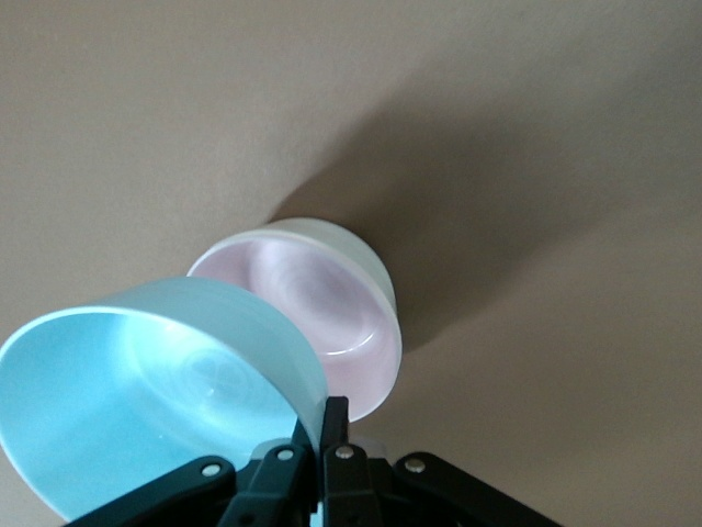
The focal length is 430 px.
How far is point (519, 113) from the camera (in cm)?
18.8
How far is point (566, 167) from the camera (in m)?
0.19
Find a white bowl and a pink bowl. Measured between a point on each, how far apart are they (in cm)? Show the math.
White bowl: at (372, 261), depth ≈ 22.4 cm
Pink bowl: at (325, 314), depth ≈ 24.6 cm
Difference in the image plane ≈ 4.0 cm
Depth difference = 24.6 − 22.4 = 2.2 cm
Distance = √(difference in the image plane² + depth difference²) = √(4.0² + 2.2²) = 4.6 cm
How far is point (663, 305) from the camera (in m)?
0.21
